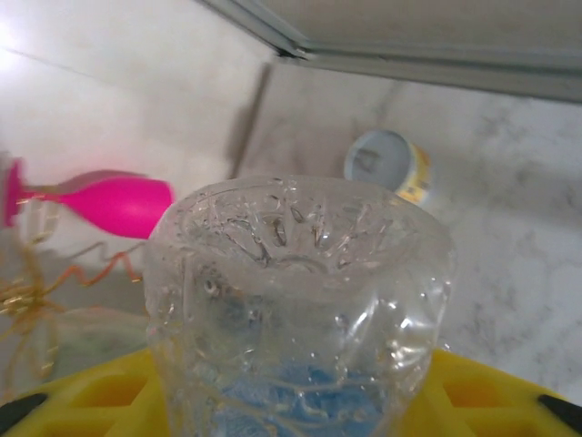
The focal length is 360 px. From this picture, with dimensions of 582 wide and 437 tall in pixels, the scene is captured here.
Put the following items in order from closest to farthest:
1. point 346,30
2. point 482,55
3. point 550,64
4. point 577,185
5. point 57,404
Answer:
point 57,404
point 577,185
point 550,64
point 482,55
point 346,30

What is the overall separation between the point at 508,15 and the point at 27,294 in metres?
0.535

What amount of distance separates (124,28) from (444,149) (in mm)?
412

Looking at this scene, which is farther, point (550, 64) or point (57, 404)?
point (550, 64)

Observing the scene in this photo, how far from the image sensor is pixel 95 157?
47.2 centimetres

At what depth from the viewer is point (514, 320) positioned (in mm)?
326

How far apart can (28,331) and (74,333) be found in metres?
0.082

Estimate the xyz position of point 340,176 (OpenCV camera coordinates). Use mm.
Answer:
(65, -59, 470)

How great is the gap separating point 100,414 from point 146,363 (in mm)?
17

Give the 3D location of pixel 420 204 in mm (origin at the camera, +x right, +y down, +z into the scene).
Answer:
(142, -19, 391)

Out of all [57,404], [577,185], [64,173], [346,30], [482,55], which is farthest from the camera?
[346,30]

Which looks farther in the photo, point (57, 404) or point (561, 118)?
point (561, 118)

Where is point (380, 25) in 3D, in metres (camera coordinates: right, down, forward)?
(0.115, -0.251, 0.455)

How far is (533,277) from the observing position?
0.320 meters

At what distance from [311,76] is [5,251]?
0.464m

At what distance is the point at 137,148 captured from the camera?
50.7 centimetres

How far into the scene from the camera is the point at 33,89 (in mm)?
402

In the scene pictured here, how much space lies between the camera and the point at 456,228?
36.8 centimetres

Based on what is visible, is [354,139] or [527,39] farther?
[354,139]

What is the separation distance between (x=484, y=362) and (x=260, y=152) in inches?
16.28

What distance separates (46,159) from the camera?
0.435 metres

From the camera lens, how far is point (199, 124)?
559 millimetres

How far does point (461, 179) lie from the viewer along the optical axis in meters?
0.370
